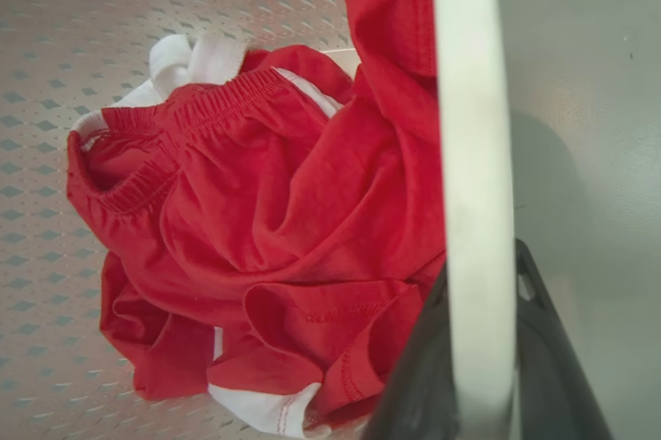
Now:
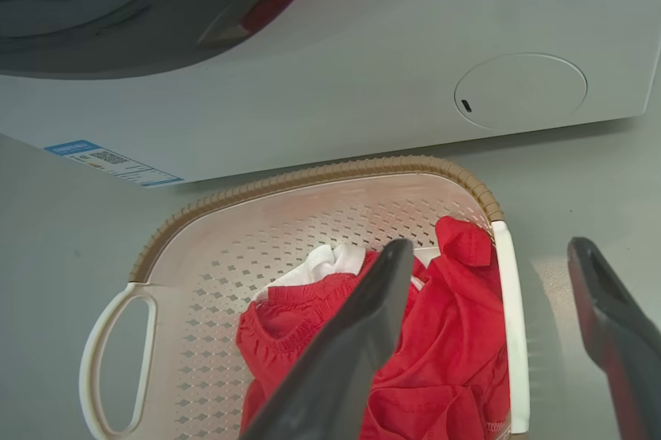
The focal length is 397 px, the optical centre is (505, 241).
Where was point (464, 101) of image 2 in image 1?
out of view
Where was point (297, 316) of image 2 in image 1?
[140, 157]
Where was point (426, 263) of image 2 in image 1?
[351, 71]
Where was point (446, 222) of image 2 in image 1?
out of view
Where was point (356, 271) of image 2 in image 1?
[225, 79]
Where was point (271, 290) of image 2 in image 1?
[109, 114]
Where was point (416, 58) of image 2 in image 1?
out of view
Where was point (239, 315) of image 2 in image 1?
[68, 153]
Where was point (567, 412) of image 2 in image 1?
[568, 320]
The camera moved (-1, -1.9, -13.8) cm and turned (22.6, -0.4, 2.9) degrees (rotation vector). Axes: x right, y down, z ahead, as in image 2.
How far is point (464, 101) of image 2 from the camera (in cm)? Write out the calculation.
Match in image 1: out of view, so can't triangulate
Depth ~ 33.7 cm
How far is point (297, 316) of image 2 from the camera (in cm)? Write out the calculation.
Match in image 1: (140, 157)
Lens distortion: too large to triangulate
Depth ~ 34.7 cm
